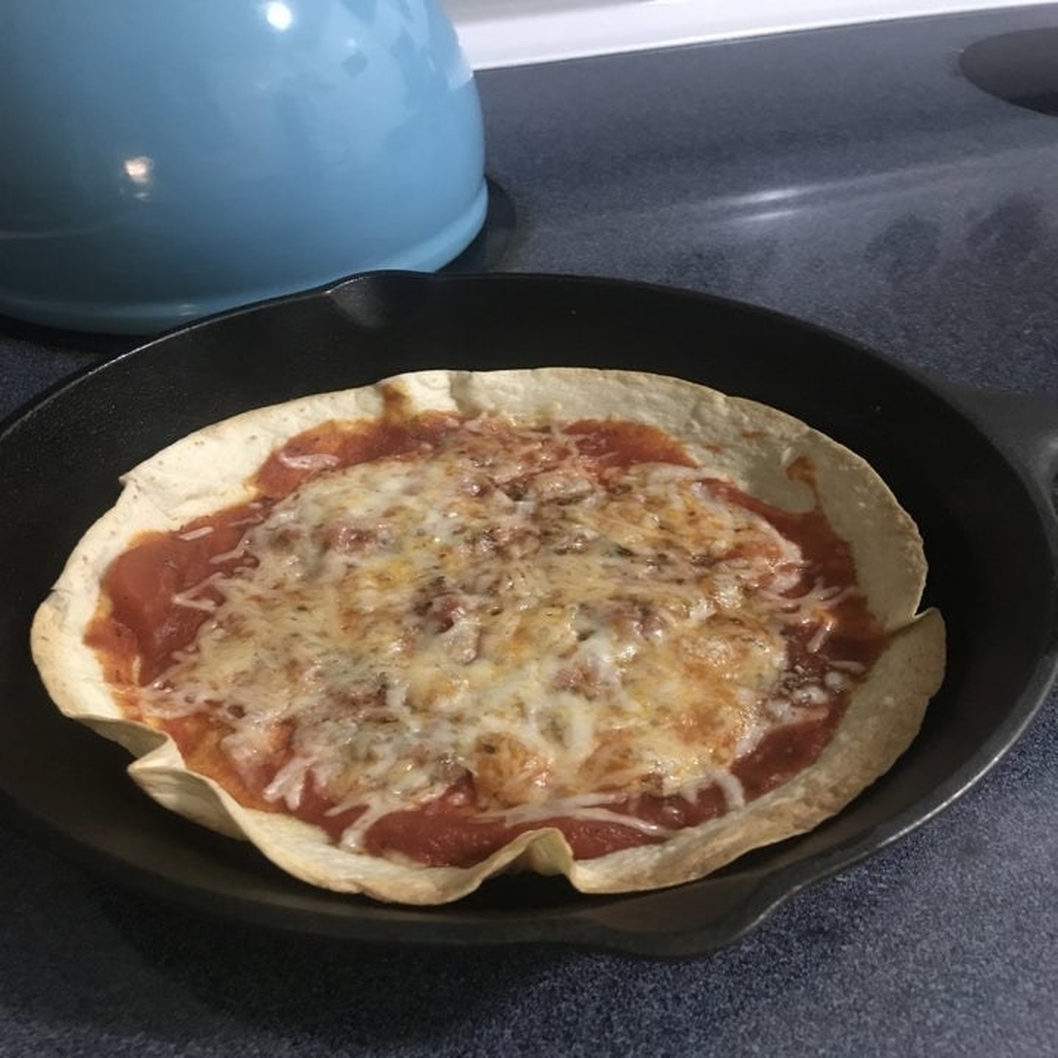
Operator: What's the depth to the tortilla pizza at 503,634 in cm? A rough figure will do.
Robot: Estimated at 46 centimeters.
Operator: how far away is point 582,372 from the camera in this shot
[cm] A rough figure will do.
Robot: I'd estimate 55 centimeters.
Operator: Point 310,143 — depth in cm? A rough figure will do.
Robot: Estimated at 56 centimeters.
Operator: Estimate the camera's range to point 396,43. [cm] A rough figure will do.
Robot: About 57 centimeters.
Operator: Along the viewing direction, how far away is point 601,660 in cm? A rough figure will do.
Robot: 45 centimeters, roughly.
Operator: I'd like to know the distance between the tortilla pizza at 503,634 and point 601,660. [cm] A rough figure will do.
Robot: Looks like 3 centimeters.
